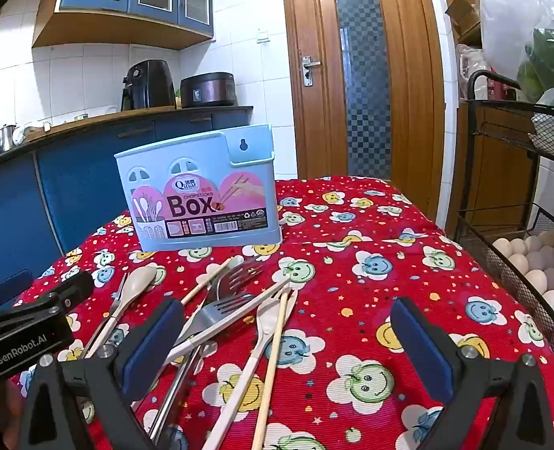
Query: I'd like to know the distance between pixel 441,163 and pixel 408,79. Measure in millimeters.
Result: Approximately 513 mm.
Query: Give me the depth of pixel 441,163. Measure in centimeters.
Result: Approximately 117.2 cm.
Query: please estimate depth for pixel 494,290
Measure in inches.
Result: Approximately 6.1 in.
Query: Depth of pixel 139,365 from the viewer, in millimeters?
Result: Approximately 64 mm.
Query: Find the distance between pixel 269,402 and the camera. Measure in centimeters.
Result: Approximately 11.6 cm.
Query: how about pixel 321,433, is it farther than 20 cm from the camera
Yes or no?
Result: No.
